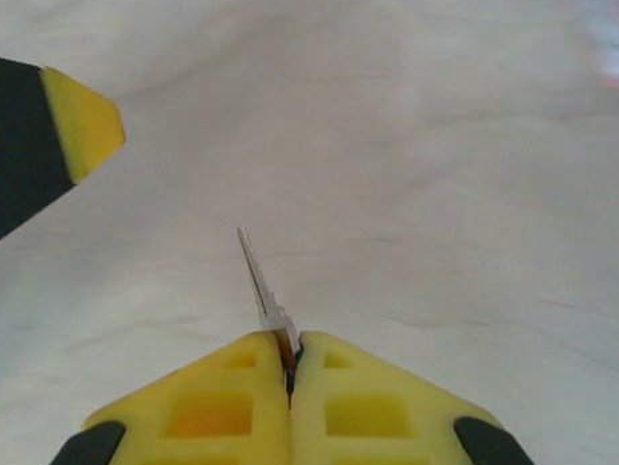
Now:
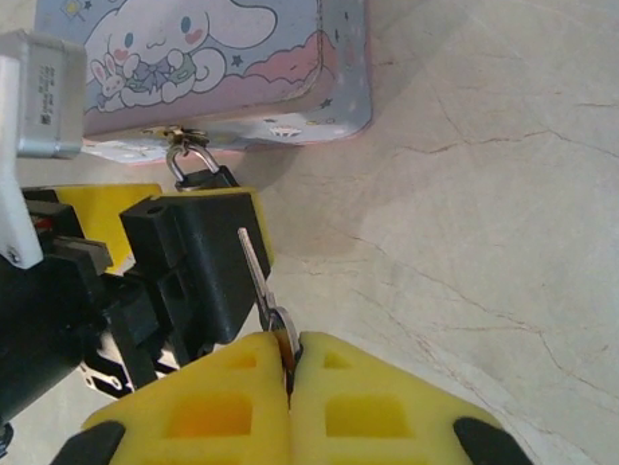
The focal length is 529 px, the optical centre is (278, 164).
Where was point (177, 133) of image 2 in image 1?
moved
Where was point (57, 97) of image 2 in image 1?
moved
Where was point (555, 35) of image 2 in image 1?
[523, 238]
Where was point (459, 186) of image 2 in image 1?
[442, 361]
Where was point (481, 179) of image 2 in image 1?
[461, 357]
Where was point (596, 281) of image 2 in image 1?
[558, 461]
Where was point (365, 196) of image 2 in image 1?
hidden
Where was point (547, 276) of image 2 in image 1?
hidden
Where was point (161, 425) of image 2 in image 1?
on the gripper
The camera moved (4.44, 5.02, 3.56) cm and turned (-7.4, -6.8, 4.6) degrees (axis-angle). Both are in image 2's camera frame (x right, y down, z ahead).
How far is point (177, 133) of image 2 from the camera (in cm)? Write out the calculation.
Match in image 1: it moved, so can't triangulate
Depth by eye: about 25.3 cm
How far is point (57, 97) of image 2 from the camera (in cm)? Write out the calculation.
Match in image 1: it moved, so can't triangulate
Depth by eye: about 18.6 cm
